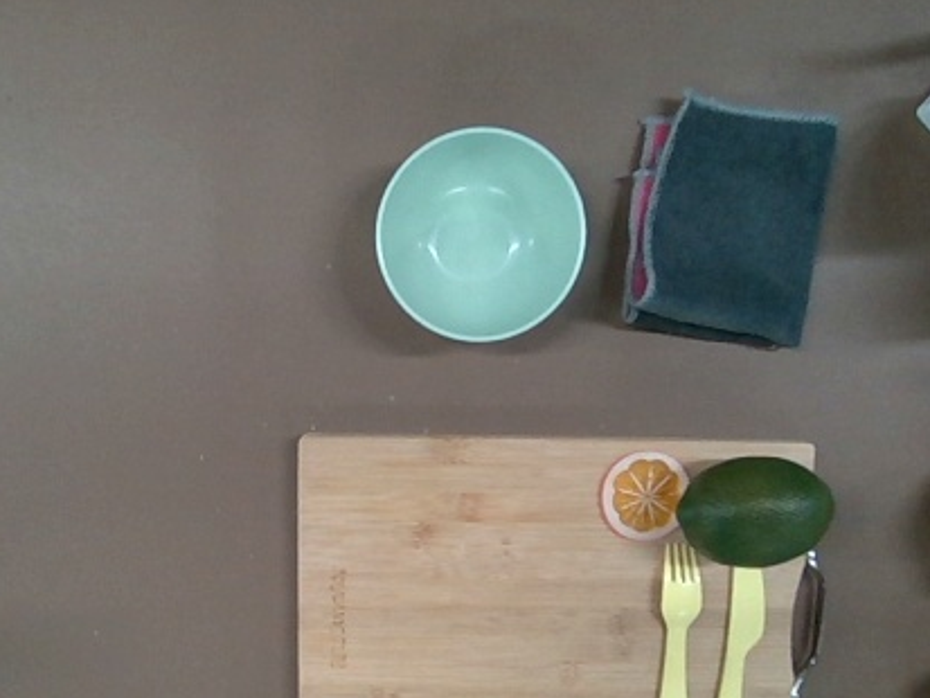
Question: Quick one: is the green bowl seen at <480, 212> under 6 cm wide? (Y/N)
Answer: N

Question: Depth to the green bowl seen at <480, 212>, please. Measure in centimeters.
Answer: The green bowl seen at <480, 212> sits about 53.4 cm away.

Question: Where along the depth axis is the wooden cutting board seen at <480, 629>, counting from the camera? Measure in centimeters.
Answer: About 57.4 cm from the camera.

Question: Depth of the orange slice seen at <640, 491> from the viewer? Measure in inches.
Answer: Close to 21.7 in.

